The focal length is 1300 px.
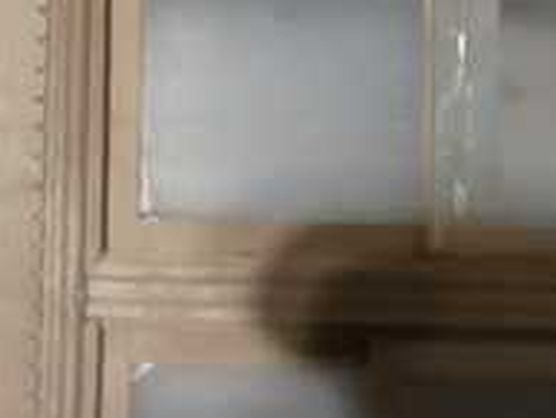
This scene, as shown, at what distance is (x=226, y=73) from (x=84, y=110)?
28mm

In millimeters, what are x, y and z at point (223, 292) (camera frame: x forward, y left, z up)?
(208, 9, -13)

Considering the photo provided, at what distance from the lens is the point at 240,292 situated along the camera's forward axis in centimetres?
20.9

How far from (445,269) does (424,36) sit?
4.1 cm

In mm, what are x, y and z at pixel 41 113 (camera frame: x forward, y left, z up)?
(198, 36, 15)

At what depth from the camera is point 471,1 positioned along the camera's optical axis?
21.5 centimetres

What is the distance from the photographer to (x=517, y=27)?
0.783ft

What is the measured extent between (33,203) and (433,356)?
69 mm

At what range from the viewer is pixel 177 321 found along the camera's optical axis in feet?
0.69

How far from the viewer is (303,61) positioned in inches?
8.83

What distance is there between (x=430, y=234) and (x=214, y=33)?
0.164 feet

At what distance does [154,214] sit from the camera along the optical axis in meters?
0.22

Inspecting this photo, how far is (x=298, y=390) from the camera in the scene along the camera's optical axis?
0.22 metres

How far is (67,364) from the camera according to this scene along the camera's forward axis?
203 mm

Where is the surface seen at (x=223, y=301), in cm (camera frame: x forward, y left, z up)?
(20.9, 0.9, -1.5)

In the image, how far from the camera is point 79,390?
0.21 m

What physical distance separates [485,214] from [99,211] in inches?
2.50
